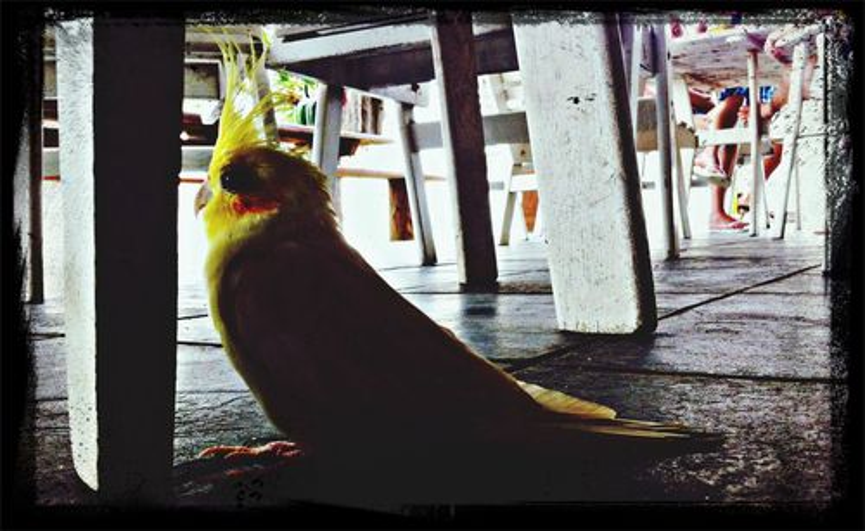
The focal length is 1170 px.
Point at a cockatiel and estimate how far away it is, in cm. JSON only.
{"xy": [362, 332], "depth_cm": 53.9}
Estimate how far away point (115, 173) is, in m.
0.510
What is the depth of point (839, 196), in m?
0.615
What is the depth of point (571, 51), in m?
0.807
